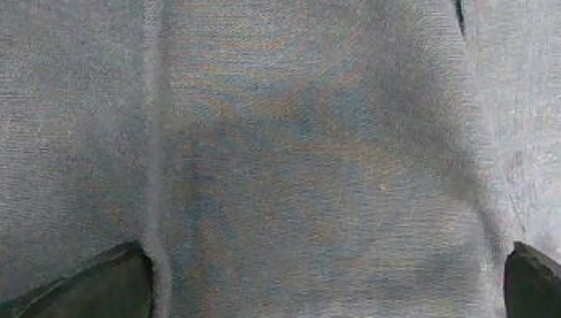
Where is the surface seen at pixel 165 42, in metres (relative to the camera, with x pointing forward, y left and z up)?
(0.137, 0.022, 0.022)

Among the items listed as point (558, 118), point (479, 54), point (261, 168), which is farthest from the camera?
point (558, 118)

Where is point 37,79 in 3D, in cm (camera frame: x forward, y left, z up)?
(12.7, 4.2, 1.4)

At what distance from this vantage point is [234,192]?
14.9 cm

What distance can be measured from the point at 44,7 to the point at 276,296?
0.077 meters

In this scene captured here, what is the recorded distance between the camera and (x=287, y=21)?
146 mm

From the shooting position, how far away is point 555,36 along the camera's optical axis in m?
0.186

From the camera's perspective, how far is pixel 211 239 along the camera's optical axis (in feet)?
0.489

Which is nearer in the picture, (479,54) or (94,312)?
(94,312)

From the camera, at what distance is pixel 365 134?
6.31 inches

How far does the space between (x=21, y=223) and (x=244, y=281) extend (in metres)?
0.048

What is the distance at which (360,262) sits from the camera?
0.543 ft

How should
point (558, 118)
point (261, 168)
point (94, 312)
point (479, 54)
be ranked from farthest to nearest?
point (558, 118), point (479, 54), point (261, 168), point (94, 312)

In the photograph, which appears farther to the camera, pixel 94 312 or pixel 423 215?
pixel 423 215

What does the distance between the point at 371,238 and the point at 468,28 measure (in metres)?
0.057

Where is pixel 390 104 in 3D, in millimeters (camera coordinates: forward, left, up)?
(160, -26, 13)

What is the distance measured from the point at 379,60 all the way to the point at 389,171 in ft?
0.089

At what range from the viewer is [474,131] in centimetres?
16.7

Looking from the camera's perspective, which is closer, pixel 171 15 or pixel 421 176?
pixel 171 15

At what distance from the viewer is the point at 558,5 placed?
0.602 ft

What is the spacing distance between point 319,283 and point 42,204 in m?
0.064

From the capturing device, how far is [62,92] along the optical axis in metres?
0.129
